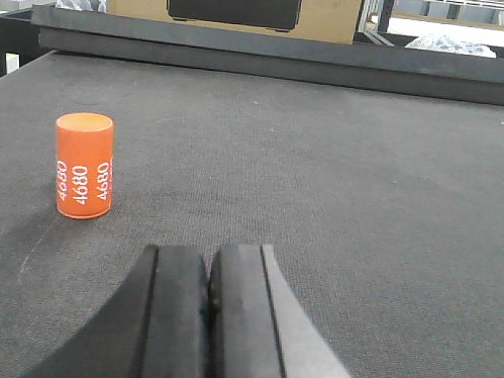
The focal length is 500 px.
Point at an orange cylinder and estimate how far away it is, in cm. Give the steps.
Pixel: (84, 132)
Edge pixels: (85, 113), (85, 218)
Size in pixels = 218 − 113 = 105 px
Actual size ≈ 8.6 cm
Depth = focal length × actual size / size in pixels = 500 × 8.6 / 105 = 41.0 cm
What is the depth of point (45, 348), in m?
0.290
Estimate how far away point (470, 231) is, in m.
0.466
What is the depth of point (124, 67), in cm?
88.5
